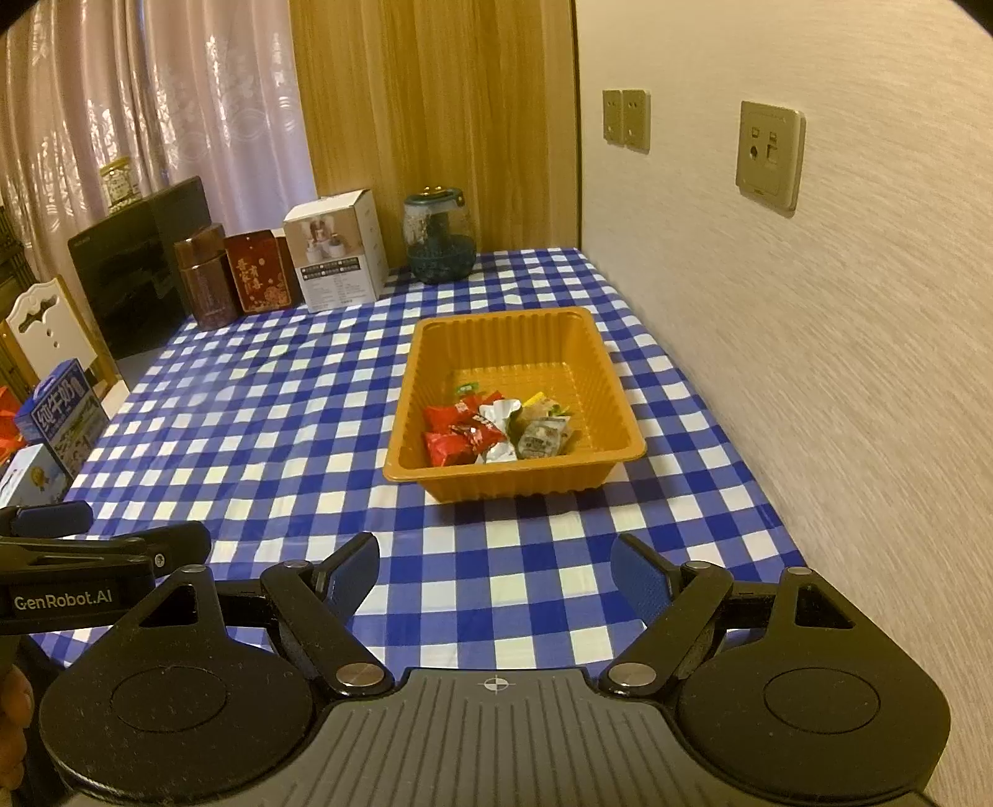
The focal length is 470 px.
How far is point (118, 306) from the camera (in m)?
0.871
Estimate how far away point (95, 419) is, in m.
0.871
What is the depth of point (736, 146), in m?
0.330
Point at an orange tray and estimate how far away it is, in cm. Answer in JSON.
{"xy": [435, 354], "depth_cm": 56.2}
